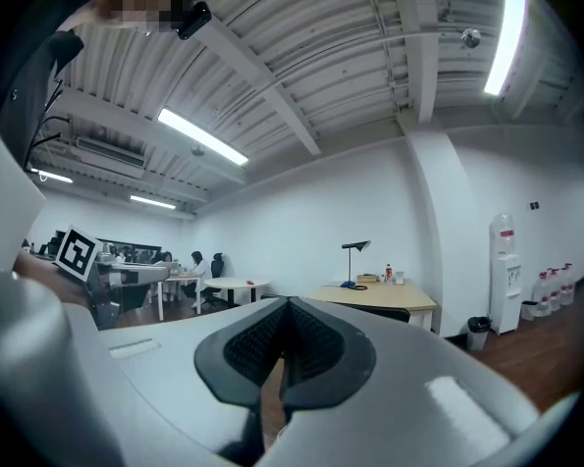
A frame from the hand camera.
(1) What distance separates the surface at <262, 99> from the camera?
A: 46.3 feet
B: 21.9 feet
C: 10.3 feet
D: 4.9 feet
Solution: D
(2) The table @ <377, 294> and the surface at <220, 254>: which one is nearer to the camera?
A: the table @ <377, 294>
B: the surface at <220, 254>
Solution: A
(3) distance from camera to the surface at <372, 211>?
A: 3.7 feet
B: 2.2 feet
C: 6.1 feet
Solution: C
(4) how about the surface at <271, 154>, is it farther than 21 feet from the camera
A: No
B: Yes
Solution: A
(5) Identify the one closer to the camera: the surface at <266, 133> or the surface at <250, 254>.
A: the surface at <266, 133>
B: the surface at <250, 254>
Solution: A
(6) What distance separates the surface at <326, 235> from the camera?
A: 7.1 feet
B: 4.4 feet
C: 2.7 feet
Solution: A
